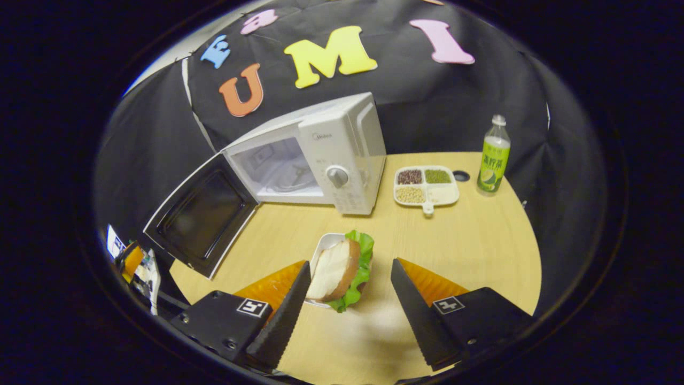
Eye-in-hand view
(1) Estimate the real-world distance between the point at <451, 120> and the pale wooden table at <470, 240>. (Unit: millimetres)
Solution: roughly 518mm
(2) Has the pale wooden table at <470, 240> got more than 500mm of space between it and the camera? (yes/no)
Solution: no
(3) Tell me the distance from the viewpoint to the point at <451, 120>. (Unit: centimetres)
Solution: roughly 49.9cm
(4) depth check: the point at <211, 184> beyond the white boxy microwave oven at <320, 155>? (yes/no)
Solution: yes
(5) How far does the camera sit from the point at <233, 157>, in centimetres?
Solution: roughly 41.6cm
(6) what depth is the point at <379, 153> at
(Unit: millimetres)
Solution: roughly 445mm
